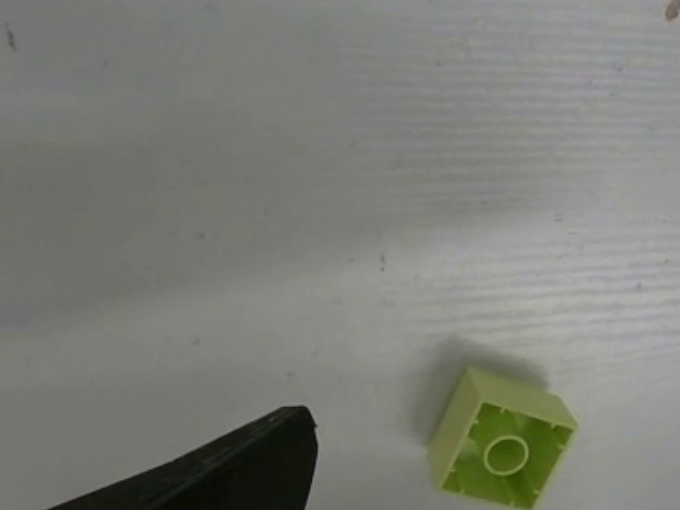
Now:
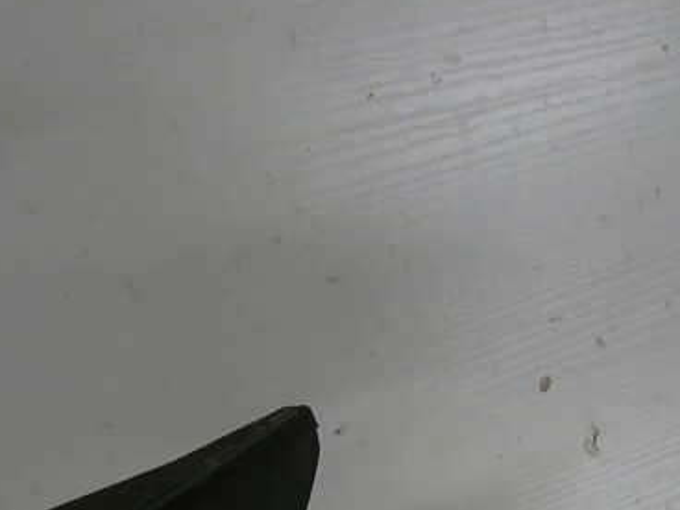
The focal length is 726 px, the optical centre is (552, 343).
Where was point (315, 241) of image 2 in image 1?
out of view
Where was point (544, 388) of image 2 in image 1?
[670, 15]
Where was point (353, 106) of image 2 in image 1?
out of view
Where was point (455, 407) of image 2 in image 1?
out of view
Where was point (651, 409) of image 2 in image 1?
out of view
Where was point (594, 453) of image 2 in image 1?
out of view
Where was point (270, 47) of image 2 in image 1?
out of view
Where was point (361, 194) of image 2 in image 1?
out of view
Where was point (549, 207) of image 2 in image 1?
out of view
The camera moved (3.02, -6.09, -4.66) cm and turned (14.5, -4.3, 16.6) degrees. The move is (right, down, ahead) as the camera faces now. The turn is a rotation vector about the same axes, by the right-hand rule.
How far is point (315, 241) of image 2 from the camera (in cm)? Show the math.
Same point in image 1: out of view, so can't triangulate
Depth by eye: about 22.7 cm
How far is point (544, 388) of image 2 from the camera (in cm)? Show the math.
Same point in image 1: (670, 15)
Lens distortion: small
Without the rotation = (670, 15) rotated by (-14.5, 4.3, -16.6) degrees = (647, 188)
Parallax in y = 188 - 388 = -200 px
Pixels from centre = 188 - 343 = -155 px
Depth = (focal length * move down - pixels from centre * move ahead) / parallax = (726 * (-6.09) - (-155) * (-4.66)) / (-200) = (-4421.34 - 722.3) / (-200) = -5143.64 / (-200) = 25.7 cm
